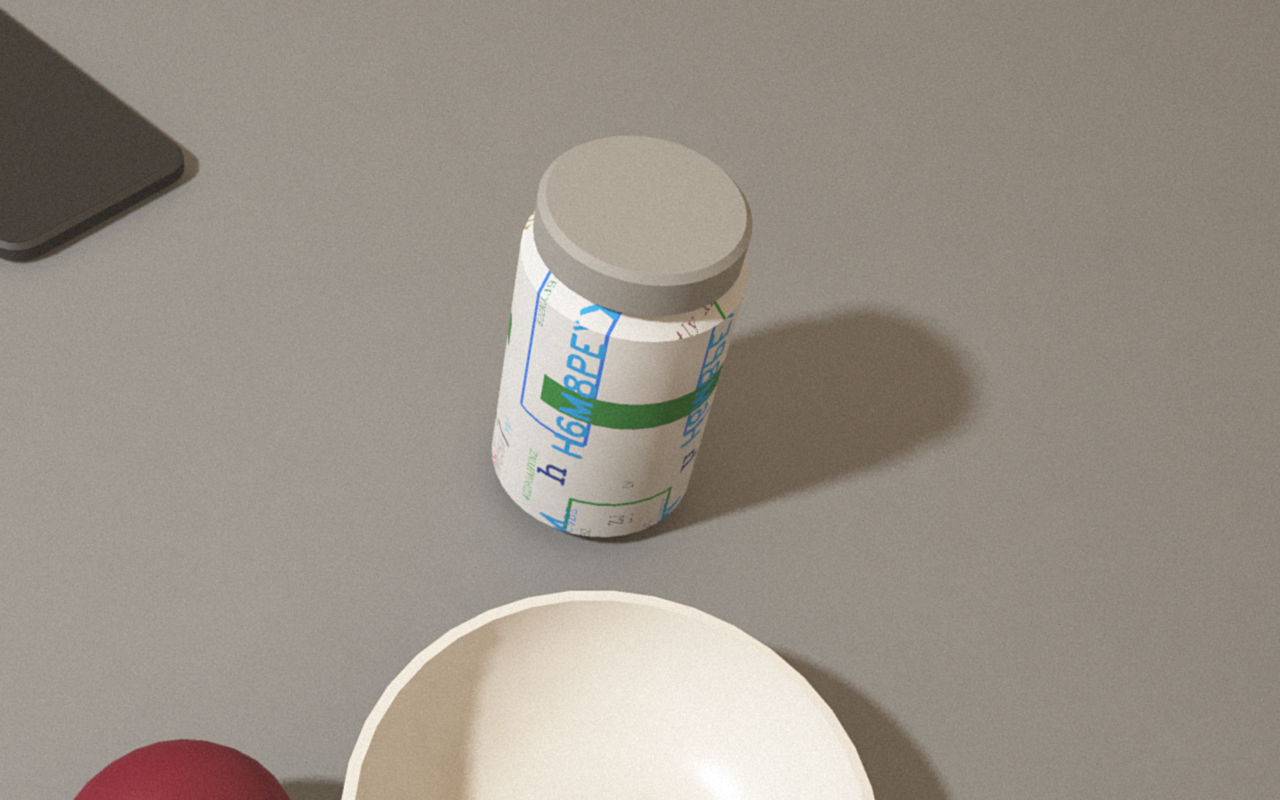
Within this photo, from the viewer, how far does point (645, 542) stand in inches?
19.31

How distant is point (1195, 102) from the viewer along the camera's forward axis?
0.688m

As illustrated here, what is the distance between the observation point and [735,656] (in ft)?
1.400

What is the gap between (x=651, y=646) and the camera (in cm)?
43.3

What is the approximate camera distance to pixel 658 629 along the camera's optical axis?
1.413 feet

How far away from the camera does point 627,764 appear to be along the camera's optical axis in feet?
1.428

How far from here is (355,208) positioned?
0.565m

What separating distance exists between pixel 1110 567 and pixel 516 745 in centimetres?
20.3

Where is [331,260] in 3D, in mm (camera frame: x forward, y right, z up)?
(547, -104, 47)

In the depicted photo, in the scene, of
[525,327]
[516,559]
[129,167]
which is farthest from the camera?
[129,167]

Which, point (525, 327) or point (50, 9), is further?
point (50, 9)

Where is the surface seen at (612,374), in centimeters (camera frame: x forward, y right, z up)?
(42.8, -0.7, 0.7)

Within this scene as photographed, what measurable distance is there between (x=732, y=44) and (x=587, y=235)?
0.277 m

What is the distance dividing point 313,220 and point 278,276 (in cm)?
3.0

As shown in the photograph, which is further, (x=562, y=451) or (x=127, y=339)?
(x=127, y=339)

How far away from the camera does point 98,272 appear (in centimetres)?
52.7

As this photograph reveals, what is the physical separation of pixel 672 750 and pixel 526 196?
0.228 m

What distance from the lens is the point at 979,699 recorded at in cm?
47.2

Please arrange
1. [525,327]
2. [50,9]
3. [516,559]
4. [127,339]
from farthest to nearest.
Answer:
[50,9]
[127,339]
[516,559]
[525,327]

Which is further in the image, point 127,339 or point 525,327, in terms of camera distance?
point 127,339

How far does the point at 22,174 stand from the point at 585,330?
23.2 cm

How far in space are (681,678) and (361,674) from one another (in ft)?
0.289

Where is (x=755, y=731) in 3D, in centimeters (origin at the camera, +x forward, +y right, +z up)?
(42.9, 3.0, -8.7)
